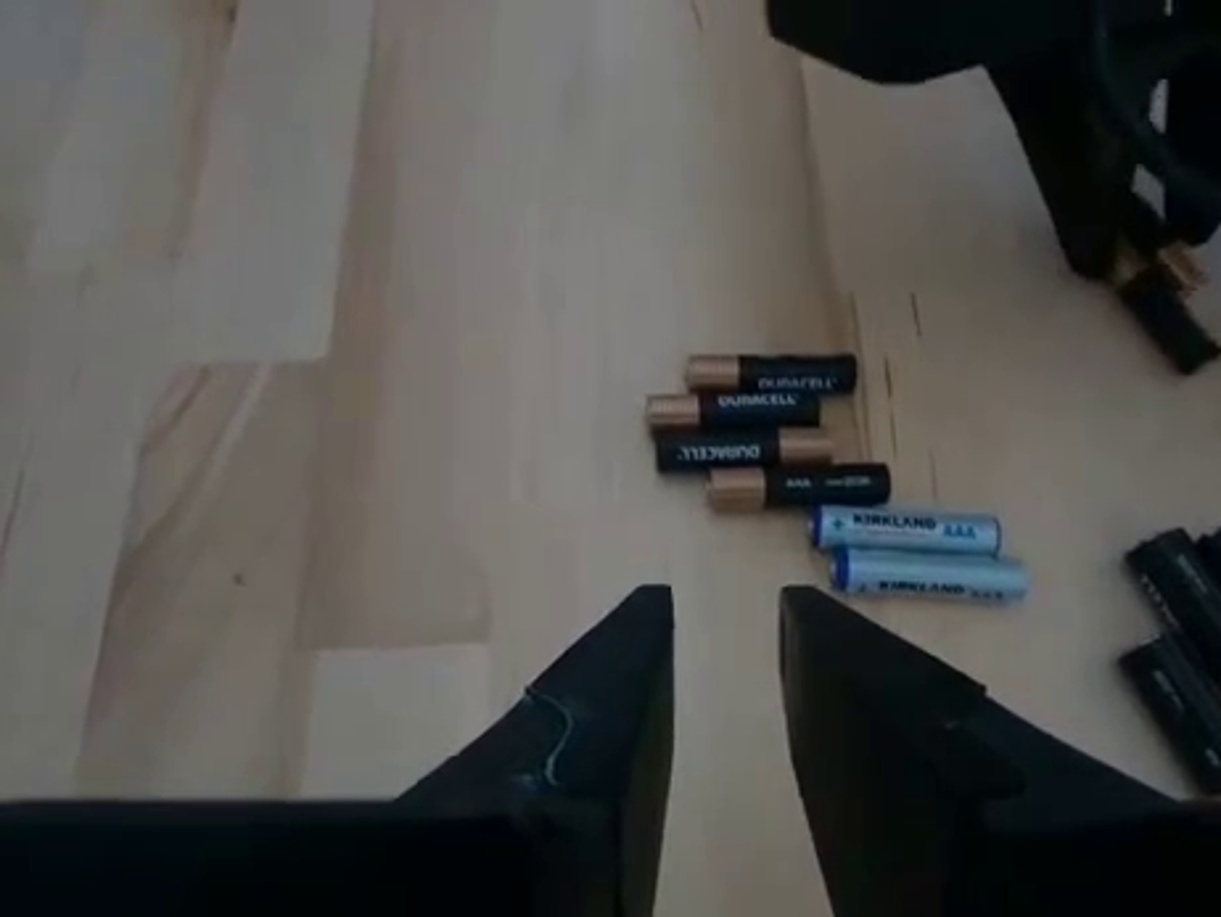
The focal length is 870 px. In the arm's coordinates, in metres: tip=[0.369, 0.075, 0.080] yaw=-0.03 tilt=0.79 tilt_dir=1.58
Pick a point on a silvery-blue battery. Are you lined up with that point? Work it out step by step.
Silvery-blue battery: pixel (868, 572)
Going straight down, the gripper lands at: (699, 730)
Gap right in the image ≈ 0.038 m
Gap up in the image ≈ 0.033 m
Image right, in the arm's axes = (cos(yaw), sin(yaw)) = (cos(-0.03), sin(-0.03)) = (1.000, -0.030)
Image up, in the arm's axes = (-sin(yaw), cos(yaw)) = (0.030, 1.000)
Move = gap right · image right + gap up · image up = 0.038 · (1.000, -0.030) + 0.033 · (0.030, 1.000) = (0.039, 0.032) m
New position = tip + move = (0.369, 0.075) + (0.039, 0.032) = (0.408, 0.107) m
Length of the move = √(0.039² + 0.032²) = 0.050 m
Lined up (within 0.02 m)? 0.050 ≥ 0.02, so no
